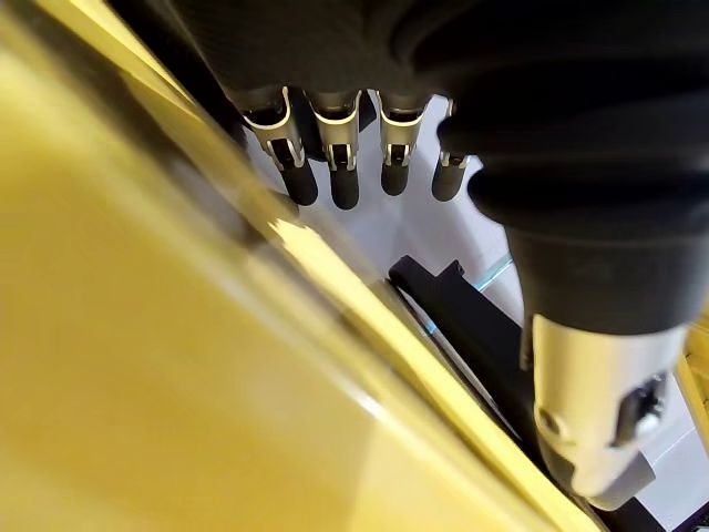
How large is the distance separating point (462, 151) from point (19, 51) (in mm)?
173

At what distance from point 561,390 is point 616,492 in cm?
7.5

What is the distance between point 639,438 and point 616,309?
49 mm

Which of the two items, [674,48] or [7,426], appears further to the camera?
[7,426]

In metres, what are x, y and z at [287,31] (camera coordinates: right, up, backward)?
(-0.018, 0.060, -0.082)

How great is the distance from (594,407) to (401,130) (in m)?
0.126

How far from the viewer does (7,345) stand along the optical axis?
0.461 ft

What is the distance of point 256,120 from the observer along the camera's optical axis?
0.445 ft

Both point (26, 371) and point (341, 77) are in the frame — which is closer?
point (341, 77)

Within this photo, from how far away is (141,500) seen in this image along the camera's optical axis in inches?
4.62

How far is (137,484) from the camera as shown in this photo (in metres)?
0.118

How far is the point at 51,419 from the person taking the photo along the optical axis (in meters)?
0.140

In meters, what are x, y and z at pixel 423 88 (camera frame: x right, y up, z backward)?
(0.011, 0.037, -0.064)

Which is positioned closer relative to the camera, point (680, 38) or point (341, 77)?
point (680, 38)

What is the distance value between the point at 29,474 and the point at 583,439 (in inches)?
7.91

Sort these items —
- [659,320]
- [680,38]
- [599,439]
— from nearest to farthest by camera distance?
[680,38], [659,320], [599,439]

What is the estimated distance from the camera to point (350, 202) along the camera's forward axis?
0.695 feet

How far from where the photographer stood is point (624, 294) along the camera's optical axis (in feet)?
0.230

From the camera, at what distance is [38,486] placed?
131 millimetres

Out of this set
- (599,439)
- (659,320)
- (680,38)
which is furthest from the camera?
(599,439)

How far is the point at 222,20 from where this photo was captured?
2.89 inches

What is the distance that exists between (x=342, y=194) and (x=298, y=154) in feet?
0.140

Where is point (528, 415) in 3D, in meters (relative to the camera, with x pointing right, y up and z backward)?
(0.087, -0.068, -0.182)
